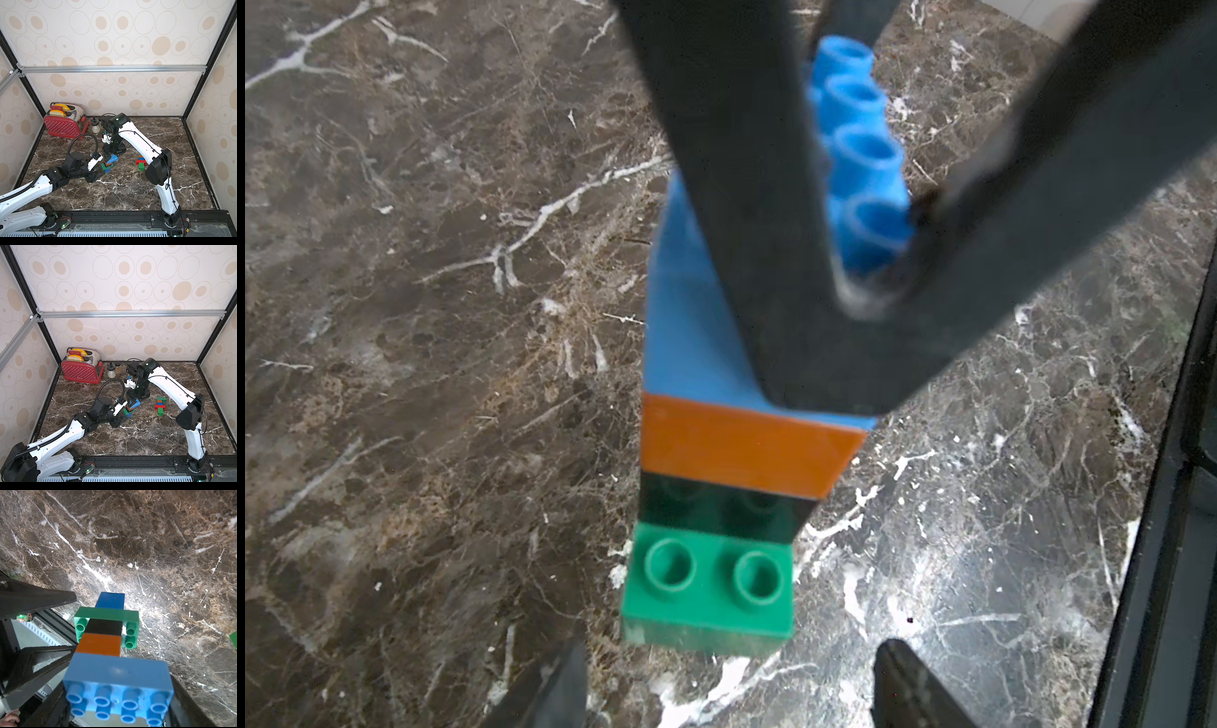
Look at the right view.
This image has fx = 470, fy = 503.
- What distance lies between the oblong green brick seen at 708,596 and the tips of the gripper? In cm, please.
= 1.9
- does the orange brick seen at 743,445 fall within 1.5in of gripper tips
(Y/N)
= N.
